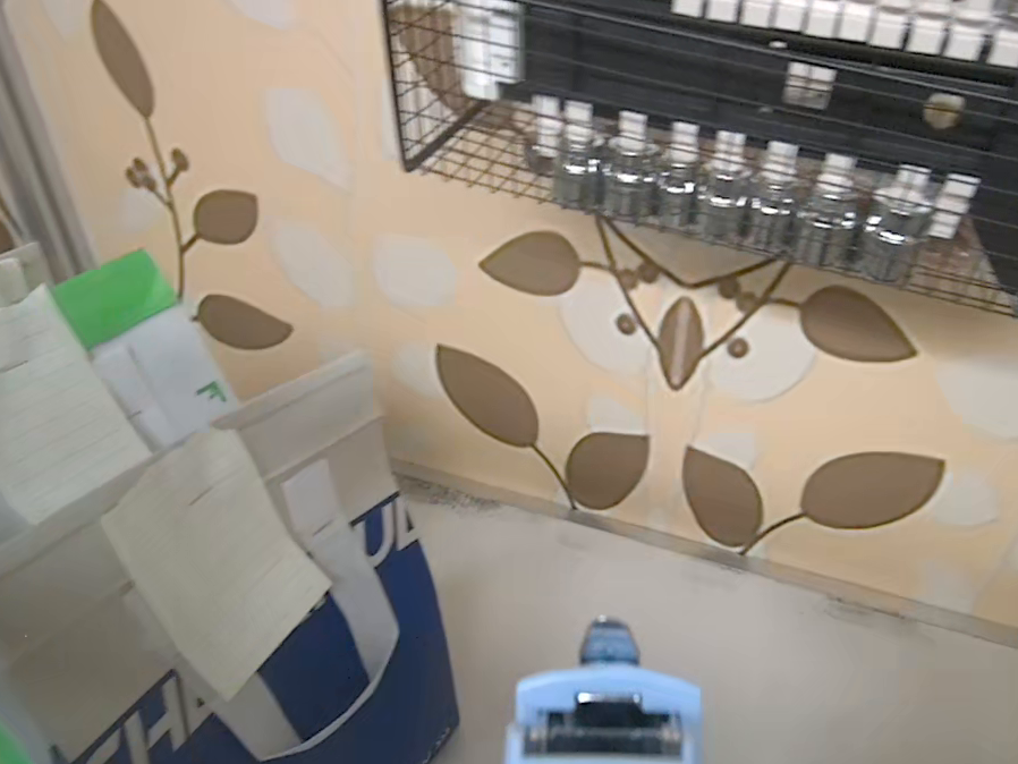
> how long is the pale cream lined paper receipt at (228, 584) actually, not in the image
10.0 centimetres
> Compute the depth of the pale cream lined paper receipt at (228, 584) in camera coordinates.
34.9 centimetres
